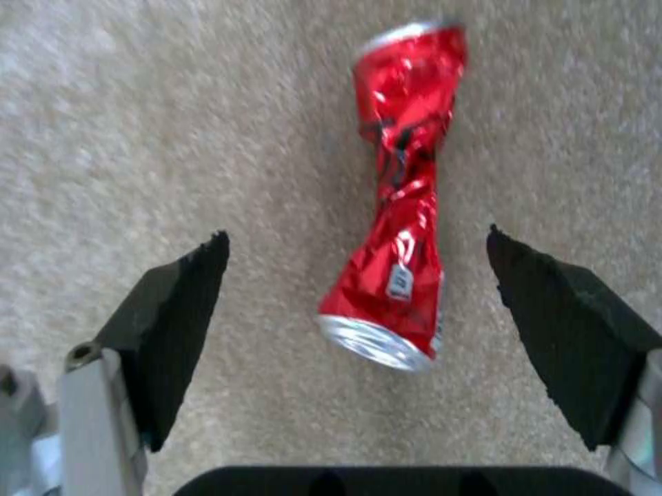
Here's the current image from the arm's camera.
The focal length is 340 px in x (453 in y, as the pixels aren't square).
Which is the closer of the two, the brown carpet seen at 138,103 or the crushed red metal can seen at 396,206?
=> crushed red metal can
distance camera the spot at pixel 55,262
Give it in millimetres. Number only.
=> 196
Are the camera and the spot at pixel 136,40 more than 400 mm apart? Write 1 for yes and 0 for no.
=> 0
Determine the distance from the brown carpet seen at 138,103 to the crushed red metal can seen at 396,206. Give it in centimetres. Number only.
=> 15
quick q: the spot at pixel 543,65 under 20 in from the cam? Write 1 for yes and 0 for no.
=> 1
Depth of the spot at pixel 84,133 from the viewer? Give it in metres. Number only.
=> 0.19
